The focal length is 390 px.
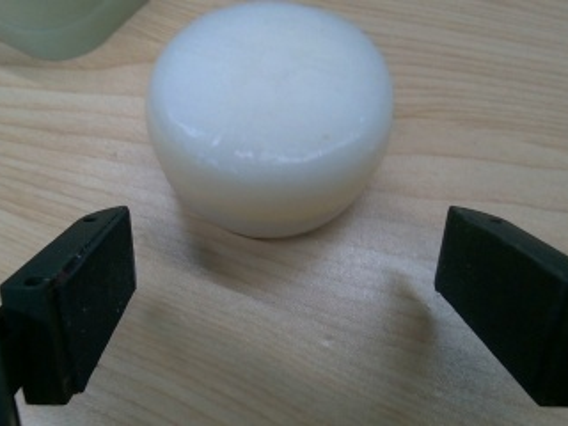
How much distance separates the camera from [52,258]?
0.065 metres

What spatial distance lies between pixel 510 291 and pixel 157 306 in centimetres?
8.4

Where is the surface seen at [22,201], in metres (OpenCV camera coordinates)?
(-0.084, -0.004, 0.117)

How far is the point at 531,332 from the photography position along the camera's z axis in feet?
0.230

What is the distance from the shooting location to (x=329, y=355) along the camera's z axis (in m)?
0.104

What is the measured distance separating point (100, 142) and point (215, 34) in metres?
0.058

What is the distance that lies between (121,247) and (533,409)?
0.107 m

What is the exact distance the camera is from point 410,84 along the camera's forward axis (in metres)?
0.149

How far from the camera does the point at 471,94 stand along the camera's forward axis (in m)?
0.148

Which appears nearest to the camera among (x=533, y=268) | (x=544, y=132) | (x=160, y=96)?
(x=533, y=268)

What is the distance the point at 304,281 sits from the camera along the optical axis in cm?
11.2

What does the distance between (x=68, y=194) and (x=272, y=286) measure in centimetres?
7.2

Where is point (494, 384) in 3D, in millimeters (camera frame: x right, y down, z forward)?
(54, 44, 104)

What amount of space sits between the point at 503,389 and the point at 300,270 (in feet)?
0.196

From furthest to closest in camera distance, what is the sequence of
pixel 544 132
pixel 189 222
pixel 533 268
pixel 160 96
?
pixel 544 132 → pixel 189 222 → pixel 160 96 → pixel 533 268

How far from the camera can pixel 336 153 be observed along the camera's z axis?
0.090 metres

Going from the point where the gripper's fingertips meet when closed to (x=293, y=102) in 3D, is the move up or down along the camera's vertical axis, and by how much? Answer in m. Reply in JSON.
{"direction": "up", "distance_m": 0.033}

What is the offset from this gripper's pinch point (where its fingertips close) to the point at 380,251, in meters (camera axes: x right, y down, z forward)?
(0.029, 0.005, 0.005)

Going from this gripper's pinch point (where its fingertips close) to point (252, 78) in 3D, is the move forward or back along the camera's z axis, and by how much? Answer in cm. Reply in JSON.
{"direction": "back", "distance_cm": 1.7}

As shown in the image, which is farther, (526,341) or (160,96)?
(160,96)

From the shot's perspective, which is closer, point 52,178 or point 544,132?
point 52,178

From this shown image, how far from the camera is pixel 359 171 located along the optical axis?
0.311ft

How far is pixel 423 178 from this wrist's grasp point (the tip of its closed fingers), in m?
0.052

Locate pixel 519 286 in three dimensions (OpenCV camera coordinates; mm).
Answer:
(42, 13, 72)

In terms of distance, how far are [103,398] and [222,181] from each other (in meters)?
0.064

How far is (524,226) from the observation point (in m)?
0.125

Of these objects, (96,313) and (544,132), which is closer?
(96,313)
